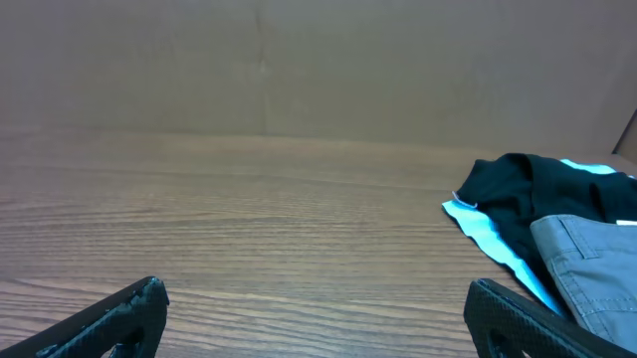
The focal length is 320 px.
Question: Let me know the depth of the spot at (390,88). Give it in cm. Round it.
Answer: 57 cm

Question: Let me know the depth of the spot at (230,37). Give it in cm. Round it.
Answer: 53 cm

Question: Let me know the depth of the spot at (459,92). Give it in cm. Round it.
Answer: 57 cm

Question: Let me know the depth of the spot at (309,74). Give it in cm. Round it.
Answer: 56 cm

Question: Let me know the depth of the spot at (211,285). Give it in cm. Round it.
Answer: 31 cm

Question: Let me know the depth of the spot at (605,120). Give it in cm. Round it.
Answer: 59 cm

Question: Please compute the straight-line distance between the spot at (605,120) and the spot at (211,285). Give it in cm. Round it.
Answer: 72 cm

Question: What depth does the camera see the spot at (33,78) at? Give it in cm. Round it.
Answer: 58 cm

